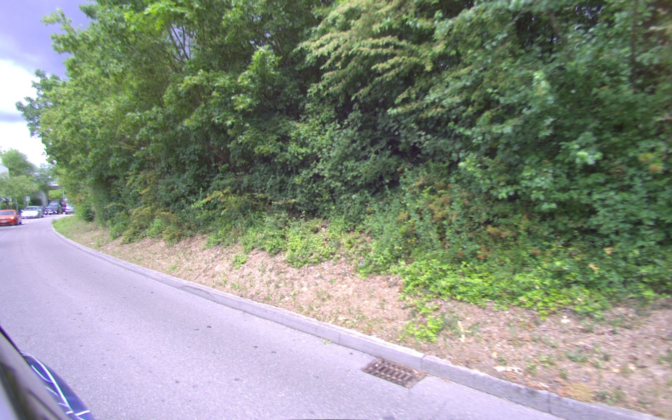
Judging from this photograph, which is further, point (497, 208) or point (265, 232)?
point (265, 232)

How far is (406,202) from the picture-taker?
5.55 meters

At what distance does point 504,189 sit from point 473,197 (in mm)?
358

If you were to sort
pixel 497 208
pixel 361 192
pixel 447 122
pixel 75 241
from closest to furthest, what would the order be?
1. pixel 497 208
2. pixel 447 122
3. pixel 361 192
4. pixel 75 241

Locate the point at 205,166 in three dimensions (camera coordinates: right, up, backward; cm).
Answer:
(-329, 109, -916)

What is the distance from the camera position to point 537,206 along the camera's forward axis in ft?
12.5

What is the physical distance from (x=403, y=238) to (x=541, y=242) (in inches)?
63.1

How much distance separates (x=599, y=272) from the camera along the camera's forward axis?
10.5 feet

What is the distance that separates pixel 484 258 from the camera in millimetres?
3872

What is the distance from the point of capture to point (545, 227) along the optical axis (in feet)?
11.6

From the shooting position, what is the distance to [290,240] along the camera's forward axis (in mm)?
6372

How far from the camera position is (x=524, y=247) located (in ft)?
12.6

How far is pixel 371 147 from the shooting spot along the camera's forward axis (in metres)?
5.93

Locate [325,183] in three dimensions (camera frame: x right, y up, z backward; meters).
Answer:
(-0.09, 0.46, -6.42)

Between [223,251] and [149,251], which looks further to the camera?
[149,251]

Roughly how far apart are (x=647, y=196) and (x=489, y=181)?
4.50 ft

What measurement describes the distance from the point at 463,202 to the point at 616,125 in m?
1.65

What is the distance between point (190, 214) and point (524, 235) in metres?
8.93

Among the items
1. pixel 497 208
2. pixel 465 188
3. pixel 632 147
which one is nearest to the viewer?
pixel 632 147

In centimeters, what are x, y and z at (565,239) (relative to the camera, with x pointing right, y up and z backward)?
(235, -30, -351)

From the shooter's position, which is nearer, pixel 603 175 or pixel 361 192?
pixel 603 175

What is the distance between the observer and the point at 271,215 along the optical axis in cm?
708

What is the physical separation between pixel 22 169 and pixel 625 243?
93998 mm
